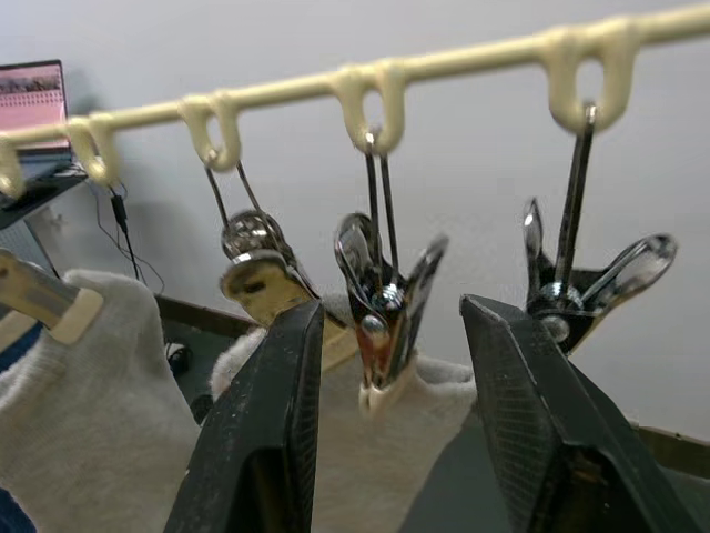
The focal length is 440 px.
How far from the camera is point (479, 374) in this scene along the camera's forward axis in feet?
0.33

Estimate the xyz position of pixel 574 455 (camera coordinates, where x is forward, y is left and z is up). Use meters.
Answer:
(0.060, -0.031, -0.027)

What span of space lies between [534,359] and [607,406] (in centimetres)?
1.2

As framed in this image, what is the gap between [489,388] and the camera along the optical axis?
89mm

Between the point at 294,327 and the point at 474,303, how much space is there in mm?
43

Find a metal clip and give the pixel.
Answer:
(383, 300)

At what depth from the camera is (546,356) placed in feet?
0.24

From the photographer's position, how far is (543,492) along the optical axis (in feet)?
0.21

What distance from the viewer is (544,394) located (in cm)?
6.7

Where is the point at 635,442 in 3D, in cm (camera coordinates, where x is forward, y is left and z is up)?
(6.2, -4.1, -2.6)

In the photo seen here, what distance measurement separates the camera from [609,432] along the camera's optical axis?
0.06 metres

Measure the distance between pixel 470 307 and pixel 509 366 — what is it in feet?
0.09

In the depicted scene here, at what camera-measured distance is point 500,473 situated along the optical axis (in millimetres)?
80

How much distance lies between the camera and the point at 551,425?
0.06m
